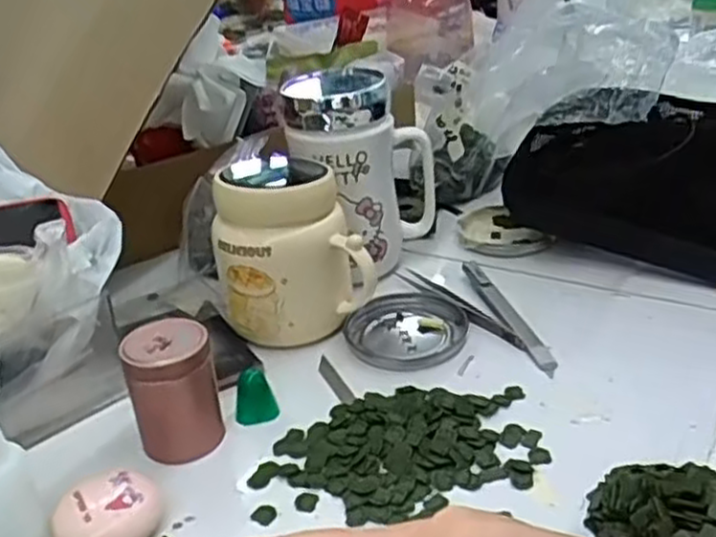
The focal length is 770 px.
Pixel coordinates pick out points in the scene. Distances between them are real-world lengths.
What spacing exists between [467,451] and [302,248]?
0.16 m

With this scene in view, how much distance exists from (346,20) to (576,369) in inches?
17.09

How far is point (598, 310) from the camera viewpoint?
0.52 meters

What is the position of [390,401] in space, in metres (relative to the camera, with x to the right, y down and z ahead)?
(0.018, 0.076, 0.439)

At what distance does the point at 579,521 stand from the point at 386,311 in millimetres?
211

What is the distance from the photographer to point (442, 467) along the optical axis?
0.39 meters

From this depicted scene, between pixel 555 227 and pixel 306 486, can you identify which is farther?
pixel 555 227

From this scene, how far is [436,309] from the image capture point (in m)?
0.52

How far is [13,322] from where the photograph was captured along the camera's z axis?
0.41 meters

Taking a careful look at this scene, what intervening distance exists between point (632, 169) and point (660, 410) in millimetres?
187

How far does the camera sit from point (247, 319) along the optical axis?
493 mm

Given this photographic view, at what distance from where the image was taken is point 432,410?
1.387ft

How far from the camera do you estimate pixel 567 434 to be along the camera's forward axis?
409mm

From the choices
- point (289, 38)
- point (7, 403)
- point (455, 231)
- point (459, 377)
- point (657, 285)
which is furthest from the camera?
point (289, 38)

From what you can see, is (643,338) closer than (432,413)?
No

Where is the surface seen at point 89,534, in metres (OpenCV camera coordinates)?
(-0.120, 0.119, 0.349)

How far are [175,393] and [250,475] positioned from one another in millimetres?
57

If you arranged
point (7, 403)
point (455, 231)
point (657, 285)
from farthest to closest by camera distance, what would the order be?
point (455, 231) > point (657, 285) > point (7, 403)

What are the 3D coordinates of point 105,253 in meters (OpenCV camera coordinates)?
(-0.152, -0.009, 0.470)

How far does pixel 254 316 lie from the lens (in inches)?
19.25

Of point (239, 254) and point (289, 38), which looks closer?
point (239, 254)

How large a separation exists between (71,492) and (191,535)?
0.06 m

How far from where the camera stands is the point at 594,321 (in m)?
0.51
